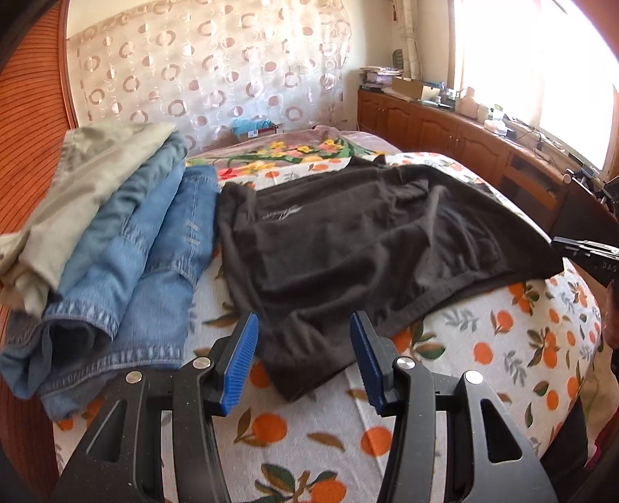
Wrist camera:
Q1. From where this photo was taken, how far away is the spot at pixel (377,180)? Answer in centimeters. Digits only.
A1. 28.2

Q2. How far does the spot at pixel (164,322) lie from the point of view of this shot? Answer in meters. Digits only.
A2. 0.132

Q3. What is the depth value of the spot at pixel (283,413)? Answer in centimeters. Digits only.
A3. 12.7

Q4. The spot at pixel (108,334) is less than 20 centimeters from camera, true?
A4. Yes.

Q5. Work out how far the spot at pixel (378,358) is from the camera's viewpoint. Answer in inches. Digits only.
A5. 3.0

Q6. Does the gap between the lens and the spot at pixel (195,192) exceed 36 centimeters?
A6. No.

